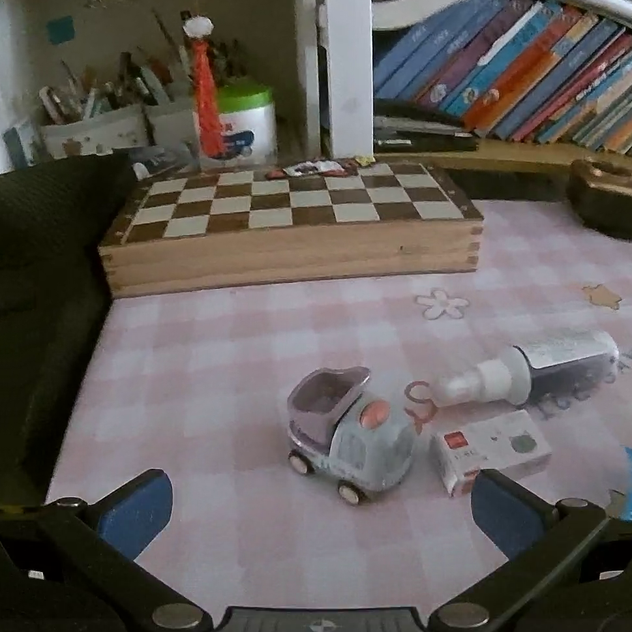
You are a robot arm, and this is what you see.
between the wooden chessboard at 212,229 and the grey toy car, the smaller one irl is the grey toy car.
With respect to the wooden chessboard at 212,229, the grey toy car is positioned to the right in the frame.
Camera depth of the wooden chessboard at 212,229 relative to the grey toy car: farther.
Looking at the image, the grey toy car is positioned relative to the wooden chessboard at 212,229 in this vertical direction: down.
